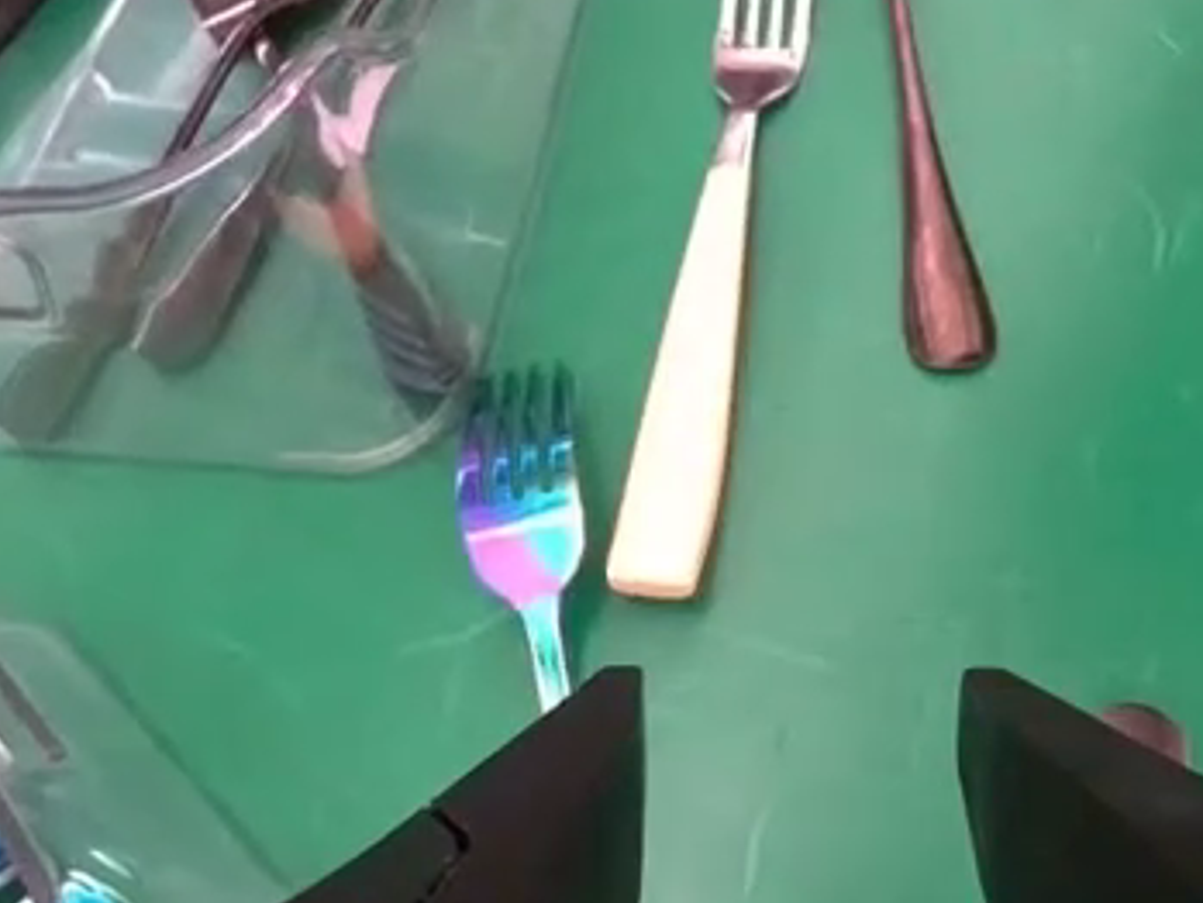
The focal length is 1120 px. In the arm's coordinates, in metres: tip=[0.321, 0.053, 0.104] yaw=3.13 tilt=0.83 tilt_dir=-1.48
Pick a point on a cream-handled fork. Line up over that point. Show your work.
Cream-handled fork: at (708, 274)
Where the gripper would land: (825, 887)
Gap right in the picture ~ -0.020 m
Gap up in the picture ~ 0.132 m
Picture right, in the arm's axes = (cos(yaw), sin(yaw)) = (cos(3.13), sin(3.13)) = (-1.000, 0.012)
Picture up, in the arm's axes = (-sin(yaw), cos(yaw)) = (-0.012, -1.000)
Move = gap right * picture right + gap up * picture up = -0.020 * (-1.000, 0.012) + 0.132 * (-0.012, -1.000) = (0.018, -0.132) m
Target = tip + move = (0.321, 0.053) + (0.018, -0.132) = (0.339, -0.079) m
Length of the move = sqrt(0.018**2 + (-0.132)**2) = 0.133 m
Lined up to begin with (within 0.02 m)? 0.133 >= 0.02, so no
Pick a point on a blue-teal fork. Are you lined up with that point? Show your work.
Blue-teal fork: at (518, 532)
Where the gripper would land: (825, 887)
Gap right in the picture ~ -0.057 m
Gap up in the picture ~ 0.067 m
Picture right, in the arm's axes = (cos(yaw), sin(yaw)) = (cos(3.13), sin(3.13)) = (-1.000, 0.012)
Picture up, in the arm's axes = (-sin(yaw), cos(yaw)) = (-0.012, -1.000)
Move = gap right * picture right + gap up * picture up = -0.057 * (-1.000, 0.012) + 0.067 * (-0.012, -1.000) = (0.056, -0.068) m
Target = tip + move = (0.321, 0.053) + (0.056, -0.068) = (0.377, -0.015) m
Length of the move = sqrt(0.056**2 + (-0.068)**2) = 0.088 m
Lined up (within 0.02 m)? 0.088 >= 0.02, so no
